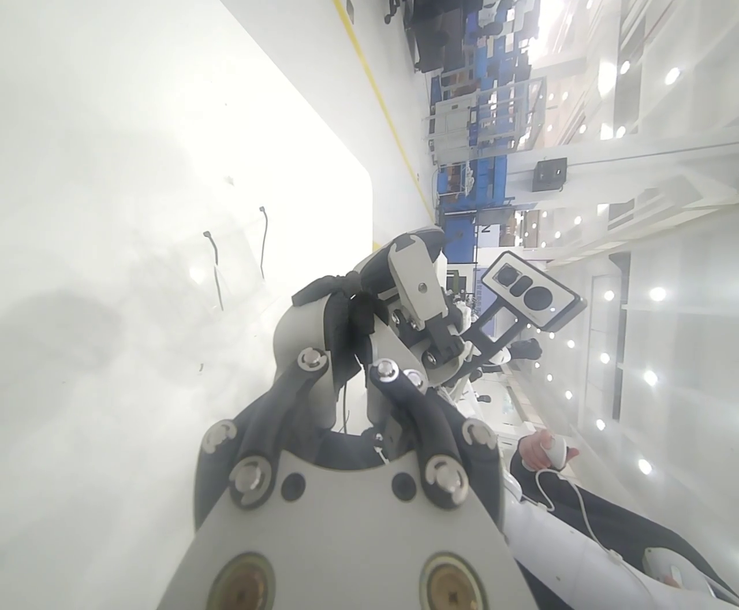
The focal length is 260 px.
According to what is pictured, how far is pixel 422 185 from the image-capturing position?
4443 millimetres

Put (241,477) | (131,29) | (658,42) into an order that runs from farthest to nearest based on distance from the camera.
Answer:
(658,42), (131,29), (241,477)

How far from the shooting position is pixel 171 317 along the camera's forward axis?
241 mm

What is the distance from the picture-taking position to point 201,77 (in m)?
0.26

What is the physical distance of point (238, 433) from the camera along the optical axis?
0.07m

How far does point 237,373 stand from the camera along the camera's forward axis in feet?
1.03

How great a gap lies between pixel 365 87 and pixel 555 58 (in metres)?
4.39

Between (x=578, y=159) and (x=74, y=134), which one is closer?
(x=74, y=134)

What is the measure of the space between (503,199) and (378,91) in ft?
11.11

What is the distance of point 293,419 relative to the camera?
0.08 metres

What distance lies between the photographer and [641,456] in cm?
399.5

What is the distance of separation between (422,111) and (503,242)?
3.24m

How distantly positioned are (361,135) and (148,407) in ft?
8.66

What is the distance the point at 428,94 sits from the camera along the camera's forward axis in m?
4.49

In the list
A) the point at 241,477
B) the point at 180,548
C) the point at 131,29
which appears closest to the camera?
the point at 241,477

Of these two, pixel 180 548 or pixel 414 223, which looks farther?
pixel 414 223

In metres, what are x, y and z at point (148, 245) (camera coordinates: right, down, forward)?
(-0.179, -0.050, 0.223)

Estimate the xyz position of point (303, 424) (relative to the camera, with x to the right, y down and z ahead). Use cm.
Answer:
(-1.7, 3.9, 8.4)

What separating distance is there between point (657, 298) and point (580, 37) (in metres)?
4.33

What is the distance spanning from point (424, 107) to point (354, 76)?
2.92m

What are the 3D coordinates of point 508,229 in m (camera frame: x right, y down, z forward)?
(3.394, -1.630, 5.714)

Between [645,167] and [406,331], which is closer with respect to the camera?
[406,331]

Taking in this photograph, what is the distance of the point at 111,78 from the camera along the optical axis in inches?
7.74
